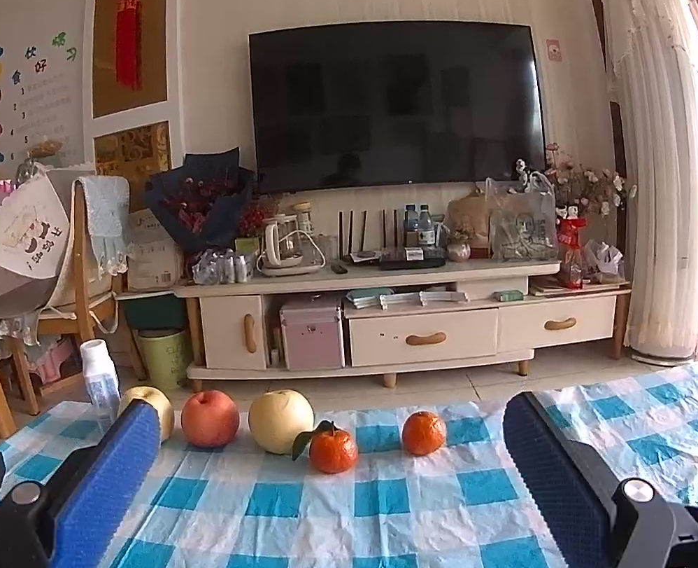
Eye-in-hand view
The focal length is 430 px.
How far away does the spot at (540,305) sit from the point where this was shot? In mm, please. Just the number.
1510
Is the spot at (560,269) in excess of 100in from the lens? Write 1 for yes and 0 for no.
0
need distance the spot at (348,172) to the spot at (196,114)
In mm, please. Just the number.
722
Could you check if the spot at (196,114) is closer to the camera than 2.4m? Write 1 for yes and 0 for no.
1
